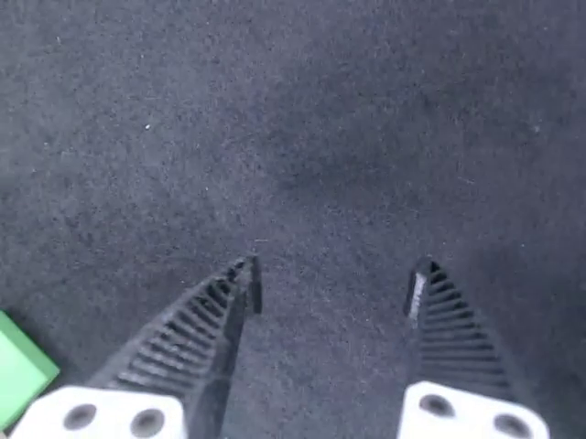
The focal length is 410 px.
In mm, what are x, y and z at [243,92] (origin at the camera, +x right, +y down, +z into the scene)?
(-16, -44, 153)

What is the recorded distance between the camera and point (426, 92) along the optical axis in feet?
0.48

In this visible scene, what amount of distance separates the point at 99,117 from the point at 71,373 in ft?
0.34

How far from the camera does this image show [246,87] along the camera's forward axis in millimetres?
152

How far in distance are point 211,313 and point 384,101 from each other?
95 mm

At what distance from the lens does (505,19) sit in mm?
140

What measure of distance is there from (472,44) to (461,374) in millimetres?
111

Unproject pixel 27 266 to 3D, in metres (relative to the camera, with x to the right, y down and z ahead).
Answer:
(-0.105, 0.022, 0.169)

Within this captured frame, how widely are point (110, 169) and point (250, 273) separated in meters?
0.08

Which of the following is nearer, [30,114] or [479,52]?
[479,52]

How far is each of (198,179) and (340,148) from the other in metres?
0.05

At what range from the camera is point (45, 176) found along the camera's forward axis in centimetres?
16.5

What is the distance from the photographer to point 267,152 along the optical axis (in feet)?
0.50

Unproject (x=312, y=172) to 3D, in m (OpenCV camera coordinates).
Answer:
(0.009, -0.015, 0.152)

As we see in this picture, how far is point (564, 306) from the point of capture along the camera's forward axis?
146 mm

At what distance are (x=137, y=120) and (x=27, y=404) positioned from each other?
121mm

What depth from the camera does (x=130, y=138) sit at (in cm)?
15.9

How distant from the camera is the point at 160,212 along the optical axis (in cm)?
16.0

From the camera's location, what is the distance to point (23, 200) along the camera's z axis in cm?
16.7
